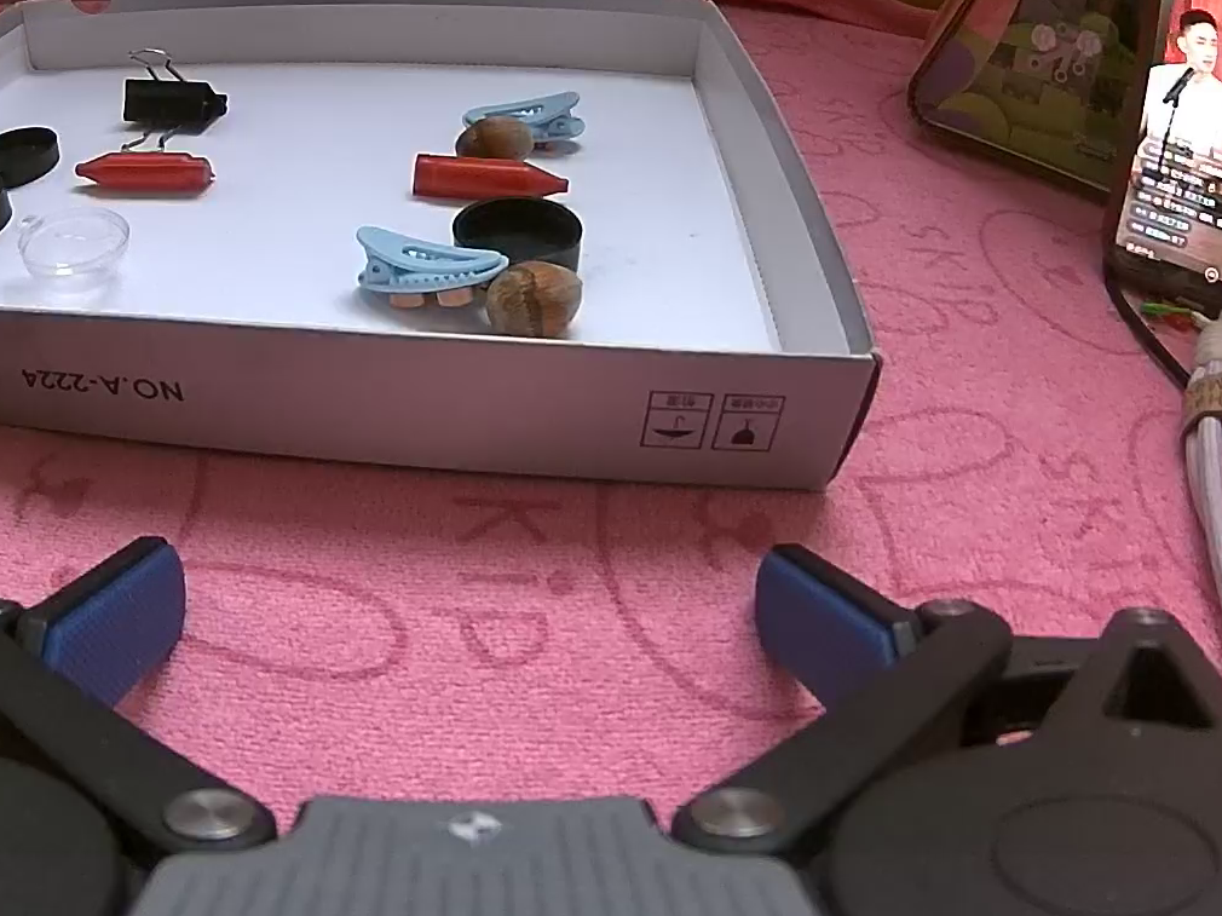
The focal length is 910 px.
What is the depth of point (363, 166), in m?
0.283
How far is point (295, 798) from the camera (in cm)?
12.5
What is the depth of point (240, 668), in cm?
14.4
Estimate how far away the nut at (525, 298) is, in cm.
21.1
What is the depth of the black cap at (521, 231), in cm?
23.8
